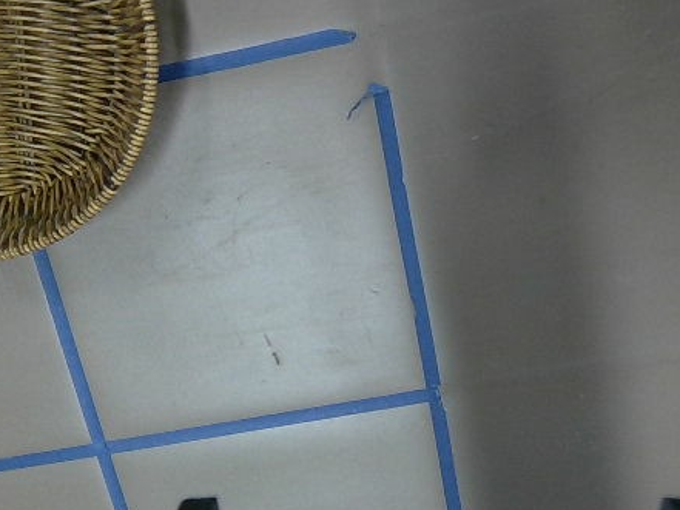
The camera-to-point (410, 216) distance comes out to 44.7 cm.
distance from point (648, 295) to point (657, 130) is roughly 10.3 cm
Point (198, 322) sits 47.2 cm from the camera.
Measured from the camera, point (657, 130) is 42.6 cm away.
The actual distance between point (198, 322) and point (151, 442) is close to 9.5 cm.
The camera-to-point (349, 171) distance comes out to 44.4 cm.
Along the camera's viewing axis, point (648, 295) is 44.8 cm out.
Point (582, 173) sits 43.4 cm from the camera.
